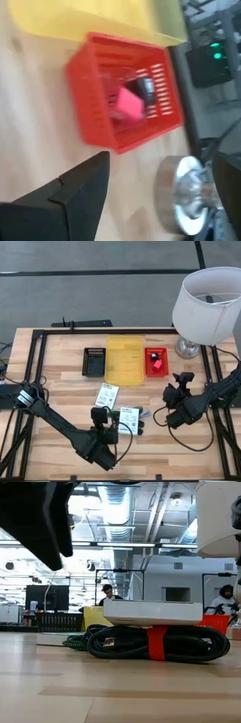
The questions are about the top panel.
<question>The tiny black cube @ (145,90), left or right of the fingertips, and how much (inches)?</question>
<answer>left: 0.2 inches</answer>
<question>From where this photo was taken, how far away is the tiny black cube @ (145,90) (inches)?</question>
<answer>11.6 inches</answer>
